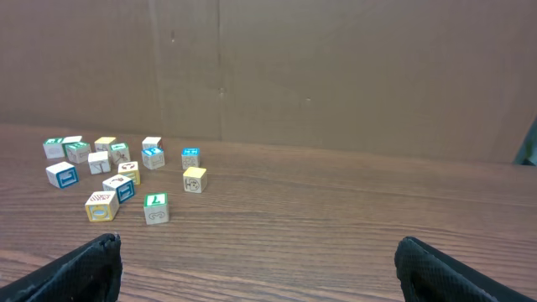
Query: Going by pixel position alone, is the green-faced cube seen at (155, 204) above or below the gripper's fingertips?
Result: above
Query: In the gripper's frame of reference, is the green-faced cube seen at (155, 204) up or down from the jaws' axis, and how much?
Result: down by 149 millimeters
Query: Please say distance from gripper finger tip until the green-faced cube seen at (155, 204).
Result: 314 millimeters
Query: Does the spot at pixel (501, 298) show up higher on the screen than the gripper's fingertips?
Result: no
